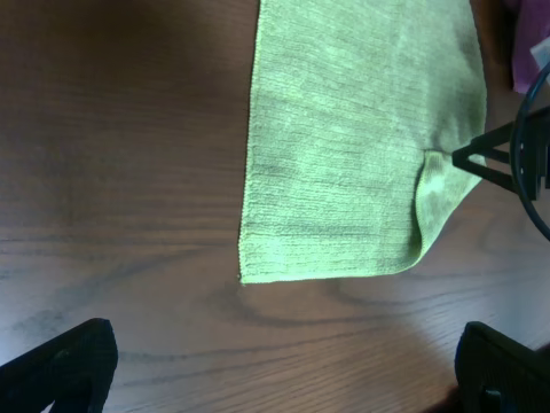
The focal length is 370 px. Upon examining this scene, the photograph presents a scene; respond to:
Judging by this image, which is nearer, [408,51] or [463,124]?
[408,51]

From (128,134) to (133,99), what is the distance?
2.3cm

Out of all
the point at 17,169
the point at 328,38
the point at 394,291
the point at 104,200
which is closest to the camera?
the point at 17,169

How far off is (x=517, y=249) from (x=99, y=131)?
512 mm

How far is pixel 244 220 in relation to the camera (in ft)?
0.913

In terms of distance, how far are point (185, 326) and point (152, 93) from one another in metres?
0.157

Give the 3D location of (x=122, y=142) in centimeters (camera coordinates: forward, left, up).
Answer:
(23.5, 9.6, 4.0)

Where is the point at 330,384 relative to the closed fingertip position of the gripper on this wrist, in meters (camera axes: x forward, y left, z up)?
(0.227, -0.047, -0.121)

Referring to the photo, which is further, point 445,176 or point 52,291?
point 445,176

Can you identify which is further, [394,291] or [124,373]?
[394,291]

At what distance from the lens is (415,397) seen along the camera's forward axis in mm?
381

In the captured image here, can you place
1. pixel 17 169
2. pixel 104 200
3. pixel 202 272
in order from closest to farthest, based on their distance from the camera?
pixel 17 169 → pixel 104 200 → pixel 202 272

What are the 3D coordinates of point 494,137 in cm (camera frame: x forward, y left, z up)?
(32.3, -19.5, 6.1)

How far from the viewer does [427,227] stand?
1.273 ft

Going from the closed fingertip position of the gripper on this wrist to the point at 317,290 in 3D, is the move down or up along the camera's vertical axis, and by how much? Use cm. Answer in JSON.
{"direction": "down", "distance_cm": 3.7}

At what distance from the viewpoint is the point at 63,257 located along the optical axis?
8.61 inches

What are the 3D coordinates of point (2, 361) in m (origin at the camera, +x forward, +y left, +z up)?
(0.204, 0.148, -0.085)

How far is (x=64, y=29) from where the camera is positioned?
21.8cm

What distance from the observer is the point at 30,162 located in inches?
8.27

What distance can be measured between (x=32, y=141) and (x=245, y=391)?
0.221m

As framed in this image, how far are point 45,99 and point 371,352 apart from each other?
328 mm

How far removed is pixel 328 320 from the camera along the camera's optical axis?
32.1 centimetres

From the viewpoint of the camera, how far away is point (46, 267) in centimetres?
21.4

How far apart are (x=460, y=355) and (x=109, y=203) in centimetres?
20.7

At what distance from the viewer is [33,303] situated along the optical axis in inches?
8.32

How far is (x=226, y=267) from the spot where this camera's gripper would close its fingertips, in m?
0.180

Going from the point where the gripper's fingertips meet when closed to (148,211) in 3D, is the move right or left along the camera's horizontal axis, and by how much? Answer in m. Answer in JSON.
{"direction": "left", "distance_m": 0.083}
